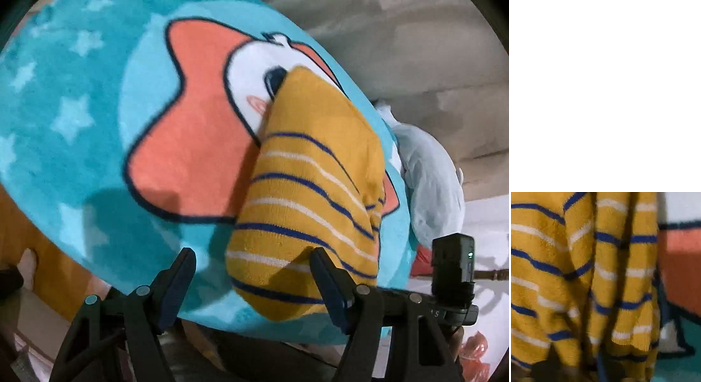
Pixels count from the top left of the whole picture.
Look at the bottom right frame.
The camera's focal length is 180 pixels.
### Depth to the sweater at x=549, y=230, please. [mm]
112mm

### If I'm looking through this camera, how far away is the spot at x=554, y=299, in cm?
10.3cm

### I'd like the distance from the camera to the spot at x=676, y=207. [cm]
13.3cm

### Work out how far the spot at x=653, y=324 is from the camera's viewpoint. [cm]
13.3cm

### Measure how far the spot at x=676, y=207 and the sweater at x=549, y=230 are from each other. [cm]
10.4cm

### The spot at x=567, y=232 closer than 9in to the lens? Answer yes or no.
yes

